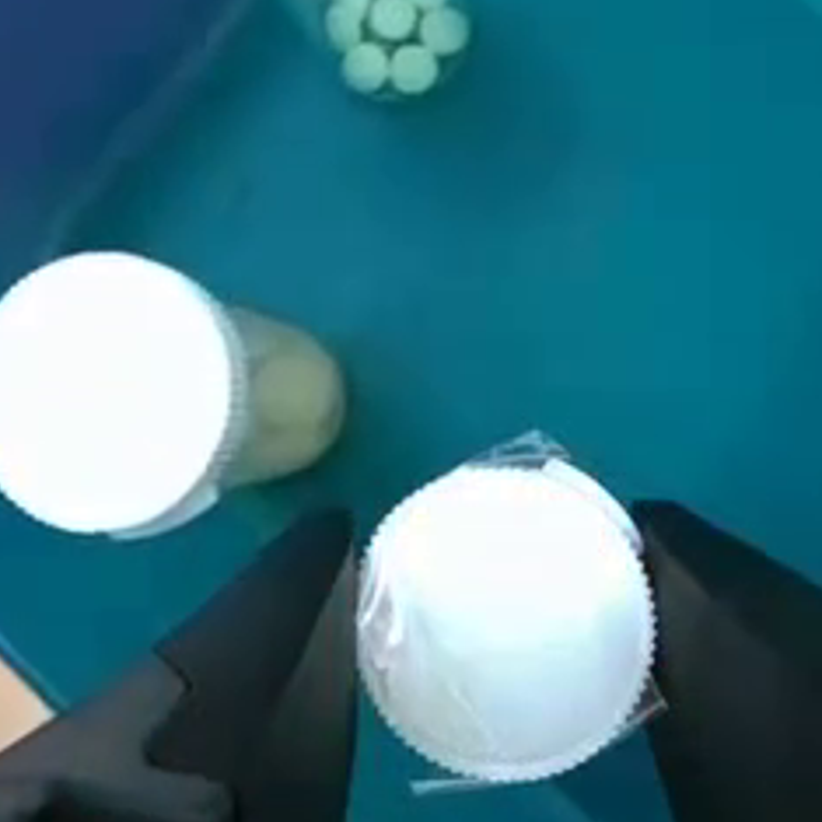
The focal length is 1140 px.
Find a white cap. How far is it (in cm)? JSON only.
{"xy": [459, 715], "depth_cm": 9.0}
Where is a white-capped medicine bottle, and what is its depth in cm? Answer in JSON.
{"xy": [505, 617], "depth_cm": 9.1}
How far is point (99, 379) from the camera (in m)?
0.10
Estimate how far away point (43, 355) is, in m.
0.11
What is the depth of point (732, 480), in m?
0.16
